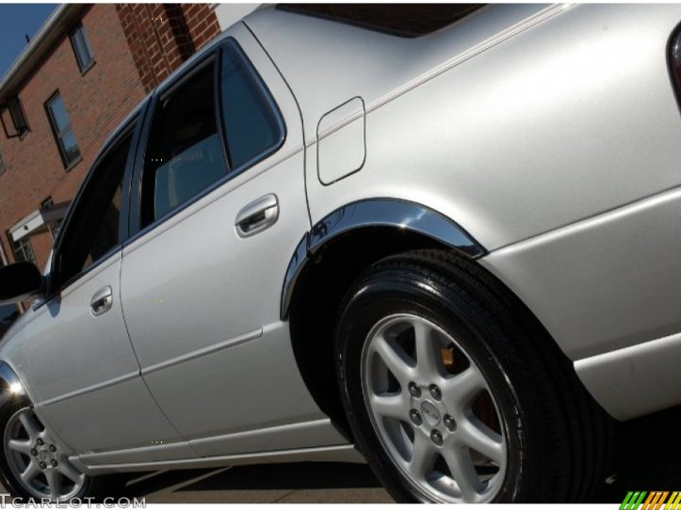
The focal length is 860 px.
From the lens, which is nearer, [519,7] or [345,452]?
[519,7]

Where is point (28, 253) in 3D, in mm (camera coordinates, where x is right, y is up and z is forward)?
(-7638, 35, 21074)

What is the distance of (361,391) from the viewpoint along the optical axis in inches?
94.9

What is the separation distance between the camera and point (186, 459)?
3384mm

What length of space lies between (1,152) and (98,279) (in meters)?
19.5

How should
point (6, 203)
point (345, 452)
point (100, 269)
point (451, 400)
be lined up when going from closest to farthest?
point (451, 400), point (345, 452), point (100, 269), point (6, 203)

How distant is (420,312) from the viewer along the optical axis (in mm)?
2164

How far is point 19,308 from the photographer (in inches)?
931

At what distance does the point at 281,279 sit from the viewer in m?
2.51

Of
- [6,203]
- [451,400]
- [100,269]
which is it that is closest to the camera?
[451,400]

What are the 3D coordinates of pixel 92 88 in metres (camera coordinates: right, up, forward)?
(-4.70, 3.15, 16.30)

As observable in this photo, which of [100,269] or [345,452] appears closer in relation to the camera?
[345,452]

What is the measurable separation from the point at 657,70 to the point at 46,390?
3.17 metres

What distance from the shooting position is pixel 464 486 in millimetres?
2234

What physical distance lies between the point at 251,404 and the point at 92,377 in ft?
3.56

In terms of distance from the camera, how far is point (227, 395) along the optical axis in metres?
2.86

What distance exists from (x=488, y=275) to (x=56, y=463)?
2978mm

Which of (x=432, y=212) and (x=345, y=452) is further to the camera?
(x=345, y=452)

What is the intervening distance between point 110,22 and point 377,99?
45.0 feet

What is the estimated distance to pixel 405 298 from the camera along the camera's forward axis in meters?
2.17

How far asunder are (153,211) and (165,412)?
0.77 meters

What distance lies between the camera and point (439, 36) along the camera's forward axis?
87.2 inches

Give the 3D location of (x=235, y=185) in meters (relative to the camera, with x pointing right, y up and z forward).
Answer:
(-0.34, 0.22, 2.74)
